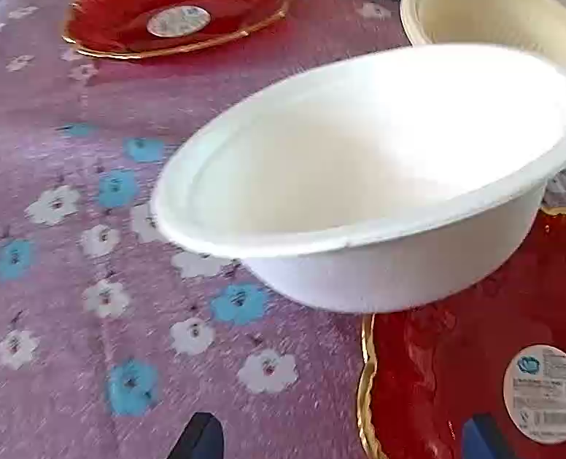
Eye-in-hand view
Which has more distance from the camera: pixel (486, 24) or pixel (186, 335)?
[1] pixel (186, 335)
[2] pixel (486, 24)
[2]

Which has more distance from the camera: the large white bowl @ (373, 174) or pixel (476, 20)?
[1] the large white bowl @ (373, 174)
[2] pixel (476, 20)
[2]

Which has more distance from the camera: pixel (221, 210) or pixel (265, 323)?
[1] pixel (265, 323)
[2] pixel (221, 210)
[1]

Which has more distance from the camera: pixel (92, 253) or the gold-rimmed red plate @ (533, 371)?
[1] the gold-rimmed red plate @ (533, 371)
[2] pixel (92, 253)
[2]

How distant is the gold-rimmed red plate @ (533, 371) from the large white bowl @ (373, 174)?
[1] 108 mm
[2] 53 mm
[1]

